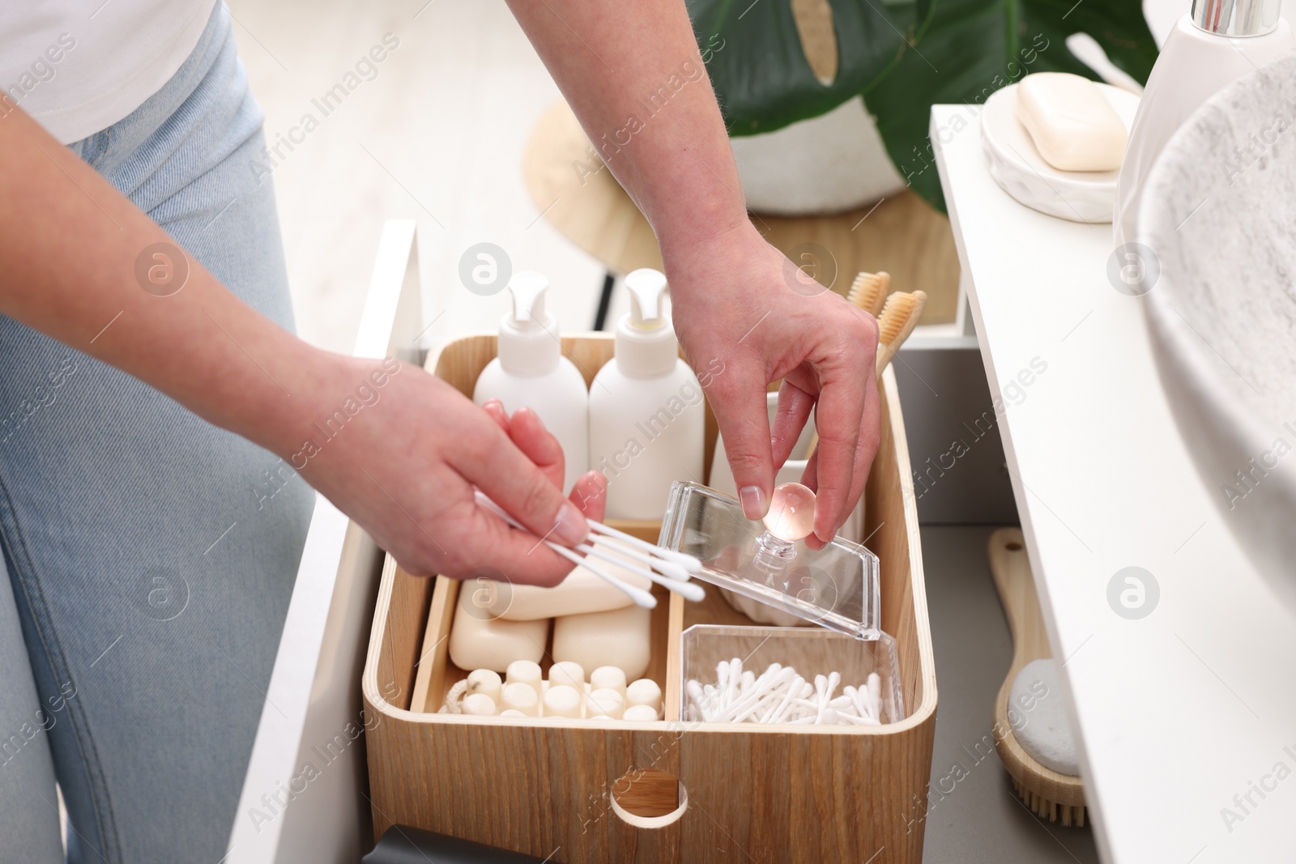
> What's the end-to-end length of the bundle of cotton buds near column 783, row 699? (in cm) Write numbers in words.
Ten centimetres
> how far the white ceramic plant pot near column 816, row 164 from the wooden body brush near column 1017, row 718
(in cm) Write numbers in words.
Sixty-two centimetres
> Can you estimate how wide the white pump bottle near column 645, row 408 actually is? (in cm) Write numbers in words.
Six centimetres
